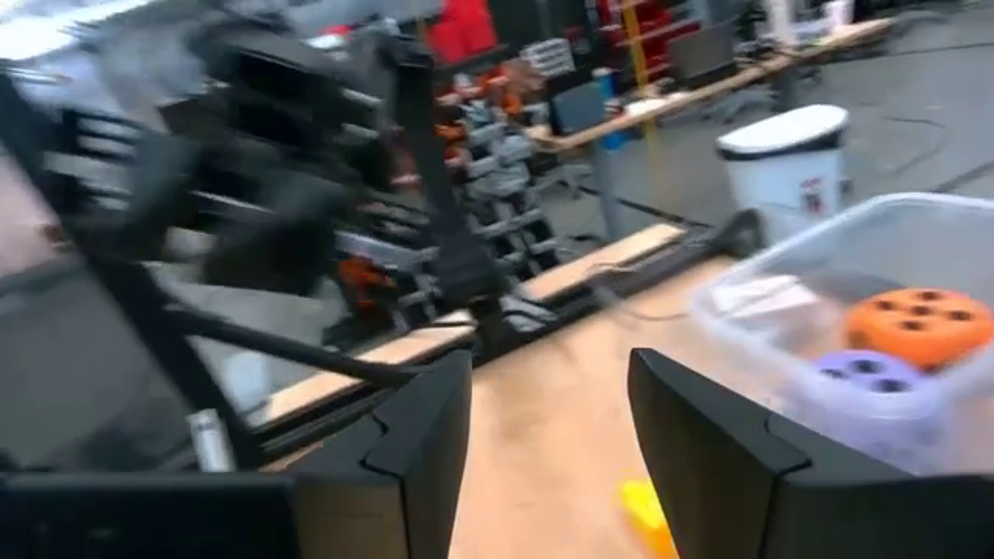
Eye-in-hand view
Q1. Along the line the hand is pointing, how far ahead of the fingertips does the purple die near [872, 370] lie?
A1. In the gripper's forward direction, the gap from the tips to the purple die near [872, 370] measures 23.2 centimetres.

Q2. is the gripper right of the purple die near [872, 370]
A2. no

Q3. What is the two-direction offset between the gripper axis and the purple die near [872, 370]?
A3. The alignment correction needed for the purple die near [872, 370] in the gripper's frame is 27.0 centimetres right and 13.8 centimetres down.

